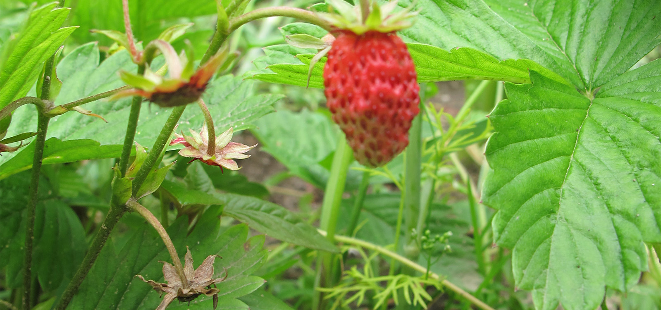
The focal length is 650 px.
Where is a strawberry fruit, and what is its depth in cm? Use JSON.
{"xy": [371, 93], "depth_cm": 8.2}
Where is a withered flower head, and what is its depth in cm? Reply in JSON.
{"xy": [177, 79], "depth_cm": 7.7}
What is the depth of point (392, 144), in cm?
8.3
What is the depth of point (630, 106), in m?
0.116
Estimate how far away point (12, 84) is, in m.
0.104
